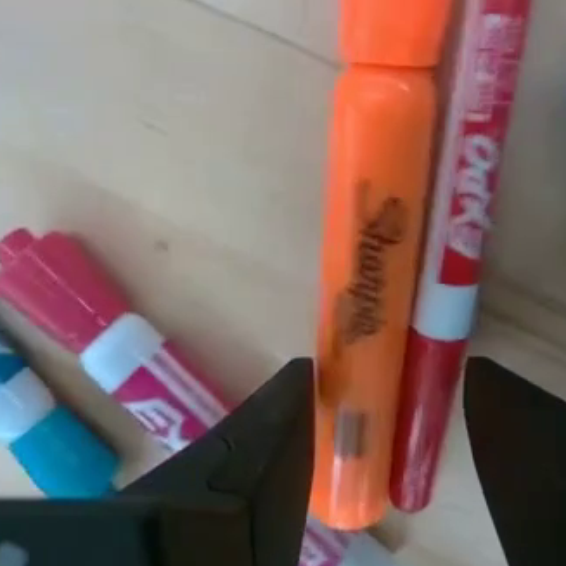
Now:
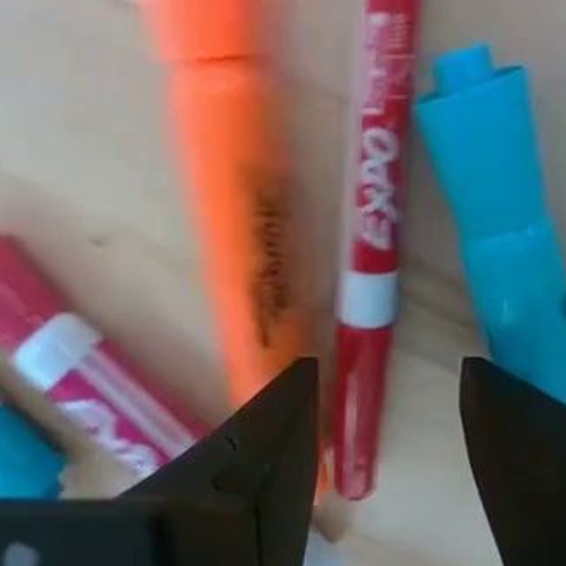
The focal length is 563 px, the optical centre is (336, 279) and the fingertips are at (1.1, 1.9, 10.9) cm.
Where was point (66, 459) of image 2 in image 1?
[121, 461]
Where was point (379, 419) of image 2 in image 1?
[444, 431]
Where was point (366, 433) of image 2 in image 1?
[429, 445]
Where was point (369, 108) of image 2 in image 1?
[475, 114]
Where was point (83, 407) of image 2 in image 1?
[147, 409]
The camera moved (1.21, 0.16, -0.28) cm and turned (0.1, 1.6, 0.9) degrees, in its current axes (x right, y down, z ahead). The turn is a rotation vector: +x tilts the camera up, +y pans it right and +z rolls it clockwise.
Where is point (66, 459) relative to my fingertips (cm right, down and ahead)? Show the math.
In image 1: (121, 461)
Lens distortion: small
With the camera's turn undone = (121, 461) rotated by (-0.1, -1.6, -0.9) degrees = (106, 468)
Disparity in x = 106 − 66 = 40 px
Pixels from centre = 106 − 336 = -230 px
Depth = (focal length × move right − pixels from centre × move ahead) ÷ disparity = (563 × 1.21 − (-230) × (-0.28)) ÷ 40 = (681.23 − 64.4) ÷ 40 = 616.83 ÷ 40 = 15.4 cm
Right of the camera = (x − centre x) × depth ÷ focal length = (66 − 336) × 15.4 ÷ 563 = -7.4 cm
Down from the camera = (y − centre y) × depth ÷ focal length = (459 − 279) × 15.4 ÷ 563 = 4.9 cm
Offset = (right, down, depth) − fingertips = (-7.4, 4.9, 15.4) − (1.1, 1.9, 10.9) = (-8.5, 3.0, 4.5) cm
Between the fingers? no
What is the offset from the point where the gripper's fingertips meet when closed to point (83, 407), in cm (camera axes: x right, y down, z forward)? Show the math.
In image 1: (147, 409)
Lens distortion: small
With the camera's turn undone = (147, 409) rotated by (-0.1, -1.6, -0.9) degrees = (131, 414)
Disparity in x = 131 − 83 = 48 px
Pixels from centre = 131 − 336 = -205 px
Depth = (focal length × move right − pixels from centre × move ahead) ÷ disparity = (563 × 1.21 − (-205) × (-0.28)) ÷ 48 = (681.23 − 57.4) ÷ 48 = 623.83 ÷ 48 = 13.0 cm
Right of the camera = (x − centre x) × depth ÷ focal length = (83 − 336) × 13.0 ÷ 563 = -5.8 cm
Down from the camera = (y − centre y) × depth ÷ focal length = (407 − 279) × 13.0 ÷ 563 = 3.0 cm
Offset = (right, down, depth) − fingertips = (-5.8, 3.0, 13.0) − (1.1, 1.9, 10.9) = (-6.9, 1.1, 2.1) cm
Between the fingers? no
